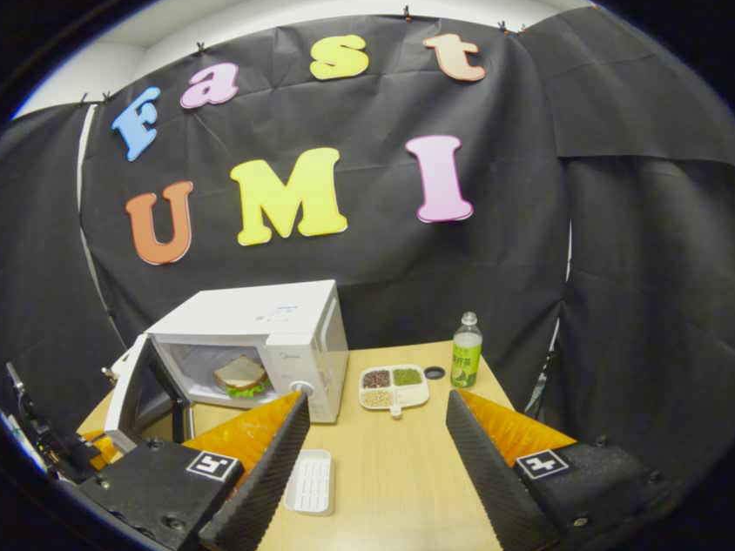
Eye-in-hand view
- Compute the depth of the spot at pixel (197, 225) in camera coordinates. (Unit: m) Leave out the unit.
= 0.81
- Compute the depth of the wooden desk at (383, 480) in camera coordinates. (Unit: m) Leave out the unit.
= 0.35
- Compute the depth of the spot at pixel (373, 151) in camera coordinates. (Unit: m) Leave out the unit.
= 0.77
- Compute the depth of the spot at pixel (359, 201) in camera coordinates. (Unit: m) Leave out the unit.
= 0.81
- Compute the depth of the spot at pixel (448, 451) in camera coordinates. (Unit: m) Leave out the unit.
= 0.40
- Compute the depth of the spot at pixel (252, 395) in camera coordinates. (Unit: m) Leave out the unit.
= 0.56
